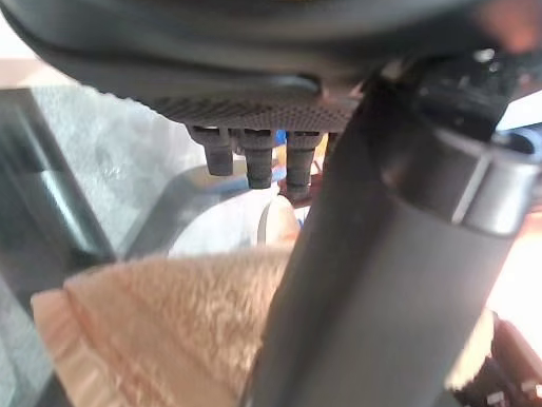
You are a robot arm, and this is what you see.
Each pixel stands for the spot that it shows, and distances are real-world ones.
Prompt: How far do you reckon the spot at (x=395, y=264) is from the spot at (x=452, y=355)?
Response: 2.5 centimeters.

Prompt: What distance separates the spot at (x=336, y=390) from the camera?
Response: 7.2 centimeters.

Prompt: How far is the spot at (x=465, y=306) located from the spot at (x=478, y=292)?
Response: 0.4 centimeters.

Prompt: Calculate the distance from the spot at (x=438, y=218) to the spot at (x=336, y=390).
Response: 4.6 centimeters.

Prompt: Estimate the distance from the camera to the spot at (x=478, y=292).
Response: 6.1 centimeters.

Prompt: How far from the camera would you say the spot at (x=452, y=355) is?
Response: 6.5 centimeters.

